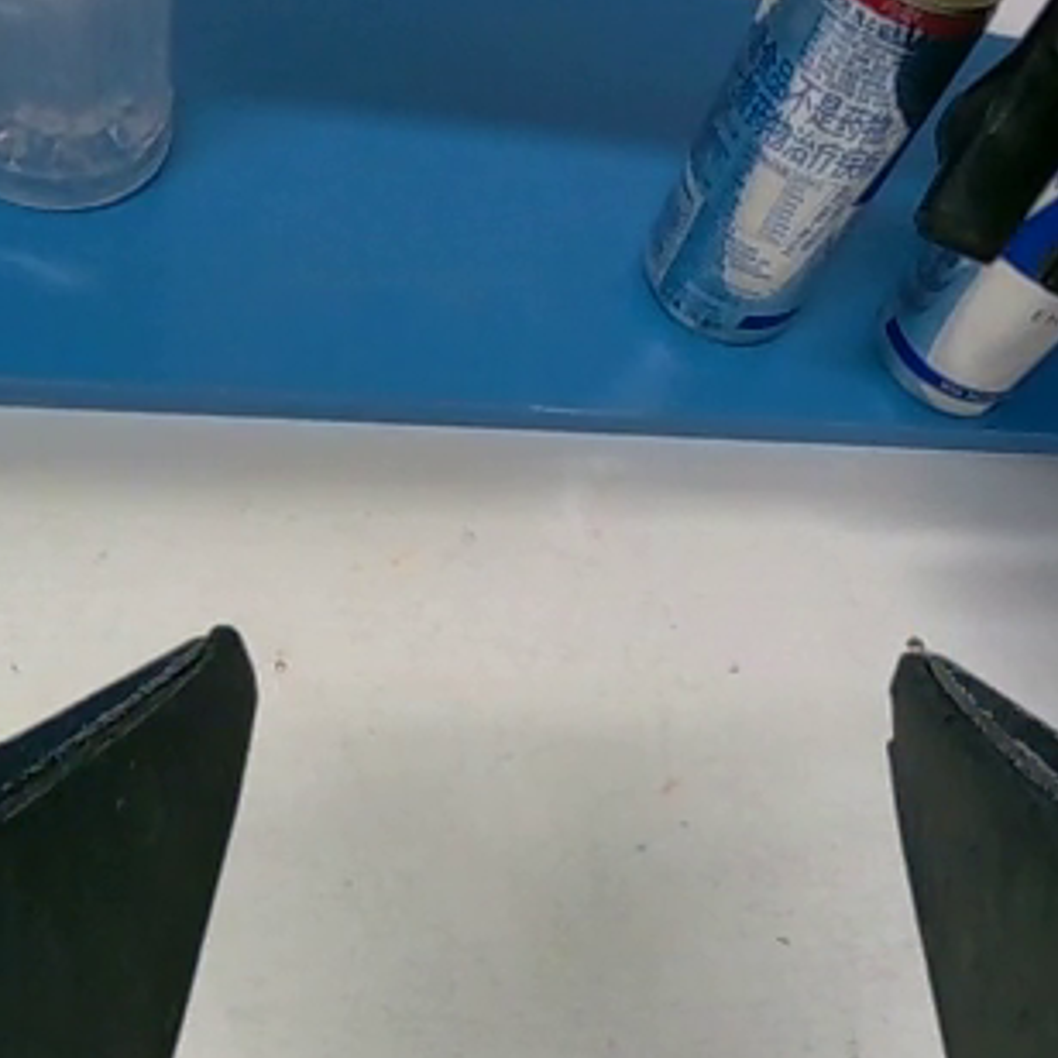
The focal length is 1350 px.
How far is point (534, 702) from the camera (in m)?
0.351
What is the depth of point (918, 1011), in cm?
34.2
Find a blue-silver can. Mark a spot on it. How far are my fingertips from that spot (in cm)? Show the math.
Where the fingertips would meet: pixel (566, 677), depth ≈ 14.9 cm
Blue-silver can: pixel (881, 1), depth ≈ 31.5 cm
Ahead = object depth − fingertip depth = 31.5 − 14.9 = 16.6 cm
Right of the fingertips ≈ 6.7 cm
Down from the fingertips ≈ -13.9 cm
Straight-line distance = √(ahead² + right² + down²) = √(16.6² + 6.7² + (-13.9)²) = 22.7 cm
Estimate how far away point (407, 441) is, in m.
0.377
